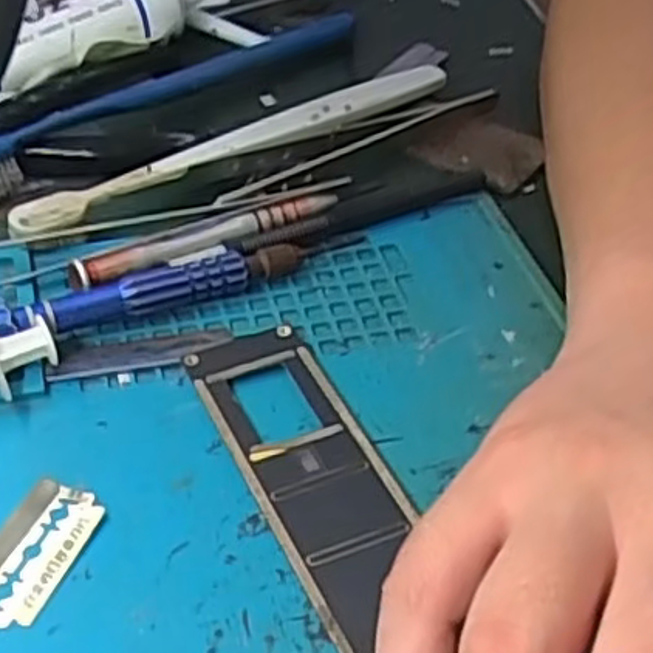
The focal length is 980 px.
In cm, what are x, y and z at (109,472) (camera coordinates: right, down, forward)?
(-5.8, 3.9, 25.4)

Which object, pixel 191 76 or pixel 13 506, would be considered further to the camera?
pixel 191 76

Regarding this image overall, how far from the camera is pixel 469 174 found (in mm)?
360

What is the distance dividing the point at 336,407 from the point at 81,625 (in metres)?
0.094

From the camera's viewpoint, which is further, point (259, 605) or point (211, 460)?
point (211, 460)

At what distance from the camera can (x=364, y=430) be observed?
0.885 feet

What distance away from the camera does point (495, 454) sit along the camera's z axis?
20.9 centimetres

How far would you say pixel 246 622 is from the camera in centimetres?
22.4

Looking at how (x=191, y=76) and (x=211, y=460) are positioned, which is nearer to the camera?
(x=211, y=460)

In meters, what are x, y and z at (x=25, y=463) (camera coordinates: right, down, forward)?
(-0.081, 0.036, 0.254)

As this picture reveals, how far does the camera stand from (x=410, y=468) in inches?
10.29

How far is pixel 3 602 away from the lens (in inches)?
8.73

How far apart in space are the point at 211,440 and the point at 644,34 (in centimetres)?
18.7

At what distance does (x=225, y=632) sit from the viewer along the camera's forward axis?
0.222m

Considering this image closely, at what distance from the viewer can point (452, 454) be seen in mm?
267

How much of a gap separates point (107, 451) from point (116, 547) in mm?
33

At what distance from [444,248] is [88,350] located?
124mm

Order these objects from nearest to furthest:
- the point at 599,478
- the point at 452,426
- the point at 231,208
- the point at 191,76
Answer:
the point at 599,478 → the point at 452,426 → the point at 231,208 → the point at 191,76

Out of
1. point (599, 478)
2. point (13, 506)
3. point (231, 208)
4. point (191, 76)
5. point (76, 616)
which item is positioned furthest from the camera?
point (191, 76)

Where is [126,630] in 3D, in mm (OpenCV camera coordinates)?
(-47, 71, 220)

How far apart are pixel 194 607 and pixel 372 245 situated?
148 mm

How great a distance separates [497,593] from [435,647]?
23mm

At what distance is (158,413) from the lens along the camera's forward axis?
27.2cm
